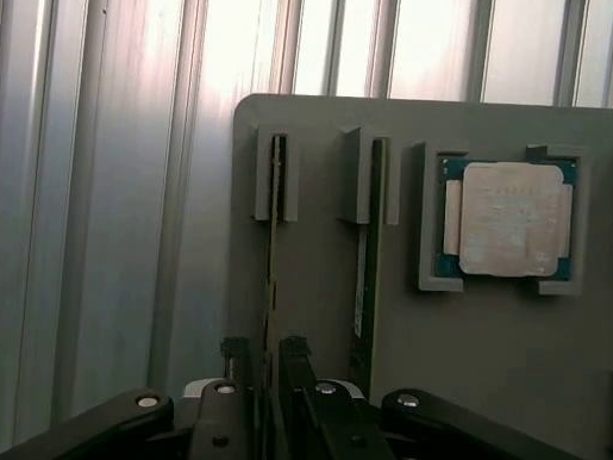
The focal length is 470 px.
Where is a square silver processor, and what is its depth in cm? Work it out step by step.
Location: (514, 218)
Edge pixels: (514, 162), (514, 277)
Size in pixels = 277 − 162 = 115 px
Physical size ≈ 4.3 cm
Distance = focal length × physical size / size in pixels = 470 × 4.3 / 115 = 17.6 cm
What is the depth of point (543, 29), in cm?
19.6
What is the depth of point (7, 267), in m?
0.20
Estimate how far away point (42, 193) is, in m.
0.20
